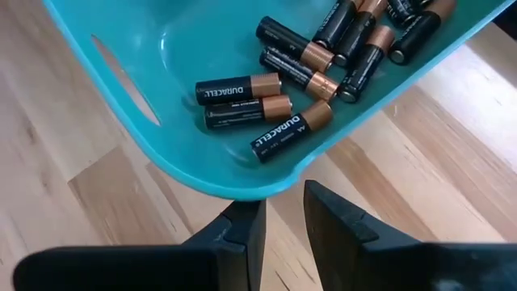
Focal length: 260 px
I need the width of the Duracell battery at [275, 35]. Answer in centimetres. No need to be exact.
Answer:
around 1 centimetre
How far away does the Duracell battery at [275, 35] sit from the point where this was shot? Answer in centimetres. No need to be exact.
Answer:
around 15 centimetres
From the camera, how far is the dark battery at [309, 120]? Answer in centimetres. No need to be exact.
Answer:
around 14 centimetres
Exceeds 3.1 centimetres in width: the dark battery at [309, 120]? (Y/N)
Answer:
N
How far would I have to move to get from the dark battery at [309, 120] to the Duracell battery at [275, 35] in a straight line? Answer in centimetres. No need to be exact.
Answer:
around 6 centimetres
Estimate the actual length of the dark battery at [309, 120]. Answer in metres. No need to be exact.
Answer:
around 0.05 metres
